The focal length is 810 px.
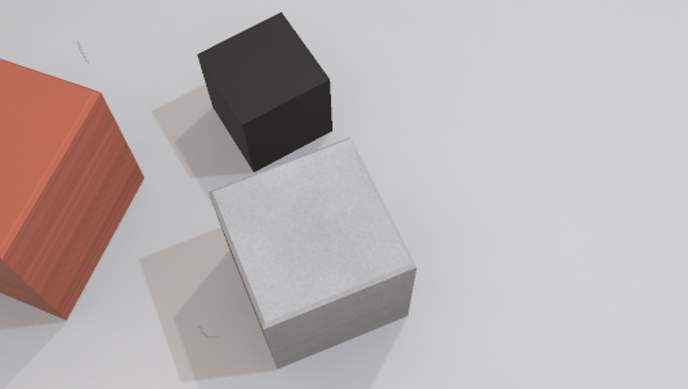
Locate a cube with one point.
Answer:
(268, 91)

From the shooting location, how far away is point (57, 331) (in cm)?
23.7

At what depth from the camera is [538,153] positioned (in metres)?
0.262

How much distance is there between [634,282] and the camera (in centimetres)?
24.2

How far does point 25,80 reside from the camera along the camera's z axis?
0.705 feet

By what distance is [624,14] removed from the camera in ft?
0.935

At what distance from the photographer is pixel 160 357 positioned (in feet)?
0.766

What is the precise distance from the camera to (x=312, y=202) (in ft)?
0.688

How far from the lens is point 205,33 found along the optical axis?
28.5cm

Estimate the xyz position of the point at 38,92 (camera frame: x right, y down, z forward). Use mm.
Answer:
(-82, -27, 213)

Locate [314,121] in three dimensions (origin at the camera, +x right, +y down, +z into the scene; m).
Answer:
(-0.010, -0.023, 0.255)
